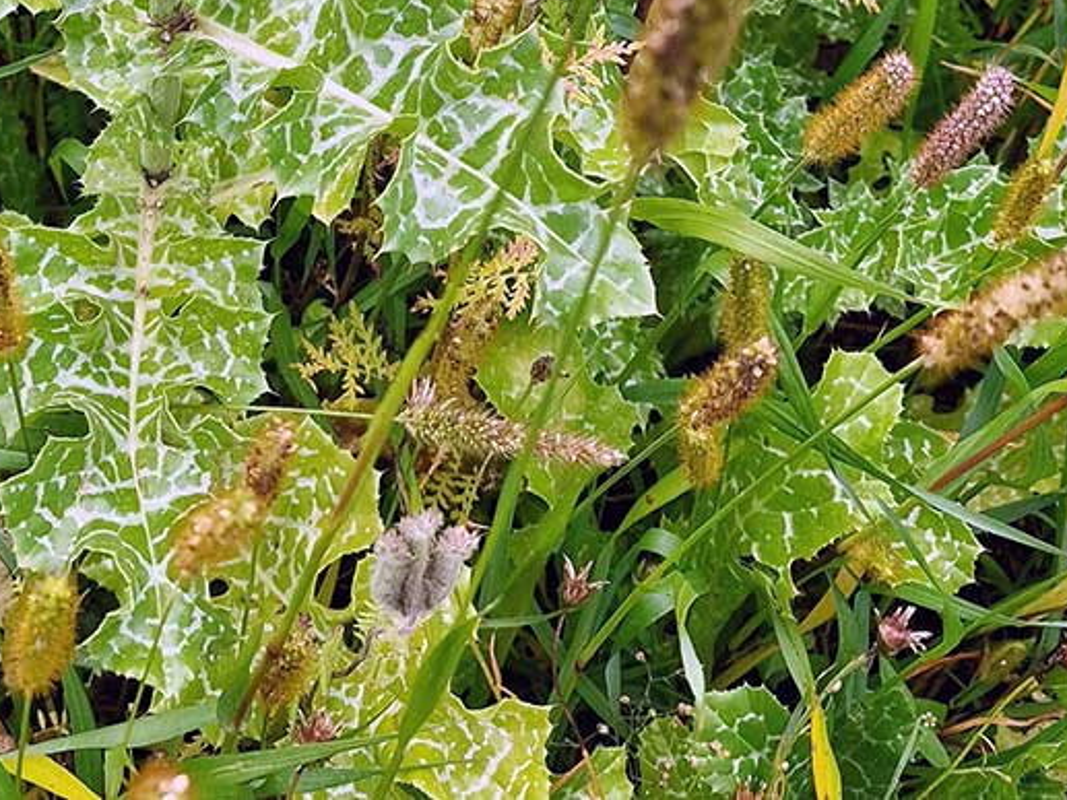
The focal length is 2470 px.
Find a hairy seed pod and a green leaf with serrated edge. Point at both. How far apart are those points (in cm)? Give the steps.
Hairy seed pod: pixel (700, 5), depth ≈ 40.1 cm
Green leaf with serrated edge: pixel (155, 417), depth ≈ 61.3 cm
Difference in the image plane ≈ 13.2 cm
Depth difference = 61.3 − 40.1 = 21.2 cm
Straight-line distance = √(difference in the image plane² + depth difference²) = √(13.2² + 21.2²) = 25.0 cm
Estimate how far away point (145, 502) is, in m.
0.60
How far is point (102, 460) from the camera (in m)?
0.61
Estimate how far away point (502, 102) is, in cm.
57.8
